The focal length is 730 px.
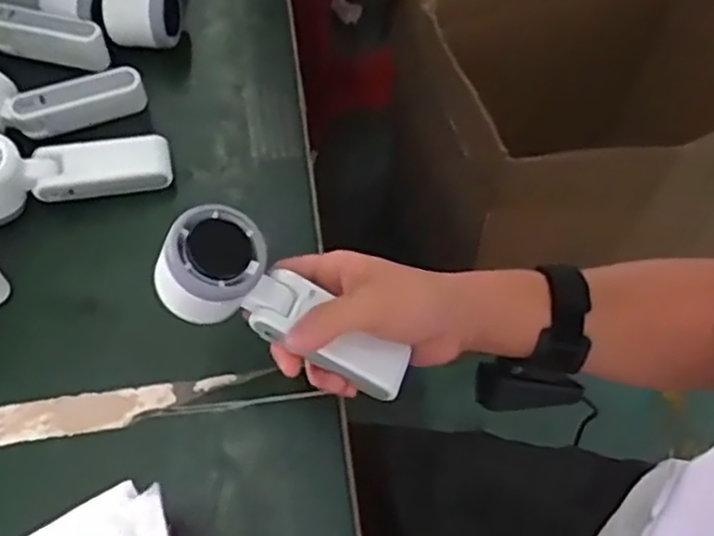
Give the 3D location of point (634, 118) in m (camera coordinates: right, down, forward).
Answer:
(0.478, -0.257, 1.257)

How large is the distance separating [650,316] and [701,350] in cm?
3.9

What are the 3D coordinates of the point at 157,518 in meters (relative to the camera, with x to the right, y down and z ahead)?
(-0.114, 0.144, 0.419)

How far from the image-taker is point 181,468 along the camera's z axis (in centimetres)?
48.4

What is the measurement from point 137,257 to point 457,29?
0.746 meters

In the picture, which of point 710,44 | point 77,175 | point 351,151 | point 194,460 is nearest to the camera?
point 194,460

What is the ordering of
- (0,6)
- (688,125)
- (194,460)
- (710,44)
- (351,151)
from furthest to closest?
(351,151)
(688,125)
(710,44)
(0,6)
(194,460)

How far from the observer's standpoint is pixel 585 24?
110.5 cm

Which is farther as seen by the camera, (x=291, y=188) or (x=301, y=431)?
(x=291, y=188)

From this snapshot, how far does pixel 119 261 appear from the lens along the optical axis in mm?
556

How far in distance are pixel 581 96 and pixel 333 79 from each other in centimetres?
44.5

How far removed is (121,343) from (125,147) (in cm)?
16.0

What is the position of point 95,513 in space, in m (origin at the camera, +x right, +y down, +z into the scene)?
(-0.157, 0.147, 0.438)

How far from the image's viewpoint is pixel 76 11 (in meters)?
0.620

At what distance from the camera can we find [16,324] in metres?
0.534

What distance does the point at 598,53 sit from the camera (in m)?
1.149

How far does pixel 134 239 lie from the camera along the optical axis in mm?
571

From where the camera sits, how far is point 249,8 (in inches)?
26.78

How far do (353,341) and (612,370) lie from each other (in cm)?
17.5

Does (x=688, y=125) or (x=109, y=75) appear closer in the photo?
(x=109, y=75)

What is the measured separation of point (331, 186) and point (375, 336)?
1140 mm

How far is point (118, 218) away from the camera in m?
0.581
